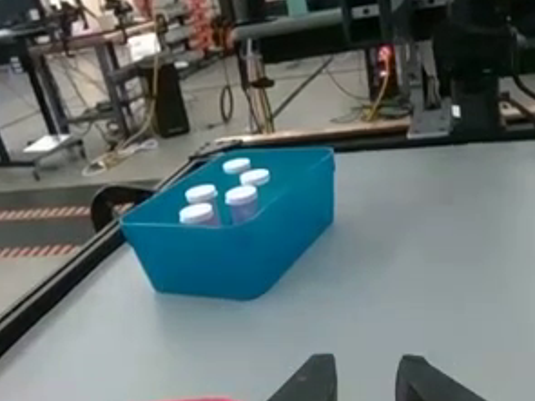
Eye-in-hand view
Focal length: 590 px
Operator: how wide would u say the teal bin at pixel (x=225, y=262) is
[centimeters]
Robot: Just about 20 centimeters.
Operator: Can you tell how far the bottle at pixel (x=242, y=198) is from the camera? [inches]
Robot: Somewhere near 20 inches.
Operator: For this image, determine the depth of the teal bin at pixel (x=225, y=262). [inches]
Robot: 19 inches from the camera.
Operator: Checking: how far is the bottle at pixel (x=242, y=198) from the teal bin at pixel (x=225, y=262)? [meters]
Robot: Around 0.07 meters.
